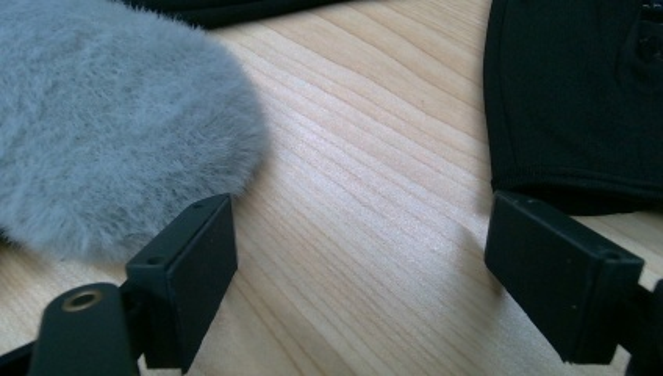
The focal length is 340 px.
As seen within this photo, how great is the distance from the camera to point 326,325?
0.316ft

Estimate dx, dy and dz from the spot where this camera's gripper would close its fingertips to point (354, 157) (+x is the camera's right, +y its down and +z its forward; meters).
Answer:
(-0.001, -0.017, 0.008)

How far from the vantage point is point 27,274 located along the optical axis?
0.333 ft

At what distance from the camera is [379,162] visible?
0.393 feet

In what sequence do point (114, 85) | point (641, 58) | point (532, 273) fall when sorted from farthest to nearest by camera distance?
point (641, 58) > point (114, 85) > point (532, 273)

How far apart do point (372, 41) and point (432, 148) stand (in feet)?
0.19

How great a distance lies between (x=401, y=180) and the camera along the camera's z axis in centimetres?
11.6

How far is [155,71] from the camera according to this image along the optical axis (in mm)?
100

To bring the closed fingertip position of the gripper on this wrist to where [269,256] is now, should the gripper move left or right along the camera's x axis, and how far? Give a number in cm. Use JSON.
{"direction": "left", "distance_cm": 2.8}

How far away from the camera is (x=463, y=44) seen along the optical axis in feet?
0.48

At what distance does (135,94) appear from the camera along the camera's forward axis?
0.316ft

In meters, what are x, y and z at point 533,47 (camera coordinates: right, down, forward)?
(0.076, -0.052, 0.126)

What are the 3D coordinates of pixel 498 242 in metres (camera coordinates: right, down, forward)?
(0.042, 0.014, 0.085)

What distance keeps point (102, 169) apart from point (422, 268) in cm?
9.5

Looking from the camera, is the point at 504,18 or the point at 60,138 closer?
the point at 60,138

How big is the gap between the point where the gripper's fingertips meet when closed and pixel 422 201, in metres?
0.02

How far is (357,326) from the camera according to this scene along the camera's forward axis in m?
0.10

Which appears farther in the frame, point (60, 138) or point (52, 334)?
point (60, 138)

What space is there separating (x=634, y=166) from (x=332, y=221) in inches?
3.67

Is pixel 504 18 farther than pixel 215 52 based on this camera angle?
Yes

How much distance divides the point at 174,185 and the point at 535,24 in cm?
14.4

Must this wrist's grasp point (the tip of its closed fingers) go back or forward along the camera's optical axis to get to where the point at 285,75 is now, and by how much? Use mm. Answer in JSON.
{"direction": "forward", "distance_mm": 26}

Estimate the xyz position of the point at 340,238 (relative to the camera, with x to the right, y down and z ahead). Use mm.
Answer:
(3, 16, 107)

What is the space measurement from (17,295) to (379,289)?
106mm

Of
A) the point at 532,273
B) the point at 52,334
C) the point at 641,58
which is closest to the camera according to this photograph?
the point at 52,334

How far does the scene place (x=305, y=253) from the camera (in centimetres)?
10.6

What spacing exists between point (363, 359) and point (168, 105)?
0.09 metres
